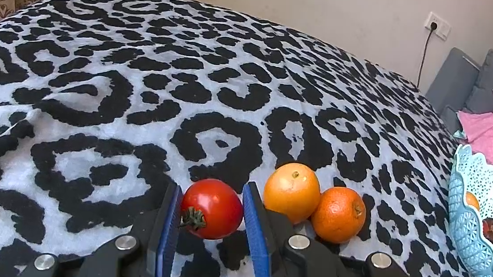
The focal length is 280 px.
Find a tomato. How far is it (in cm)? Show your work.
Location: (211, 209)
Endpoints: (197, 235), (226, 184)
Size in pixels = sqrt((226 - 197)^2 + (235 - 184)^2) = 59 px
Physical size ≈ 2.7 cm
Depth = focal length * physical size / size in pixels = 280 * 2.7 / 59 = 12.8 cm
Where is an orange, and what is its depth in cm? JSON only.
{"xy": [292, 191], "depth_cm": 15.3}
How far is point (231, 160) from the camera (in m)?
0.20
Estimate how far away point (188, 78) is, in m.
0.25
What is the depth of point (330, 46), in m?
0.46
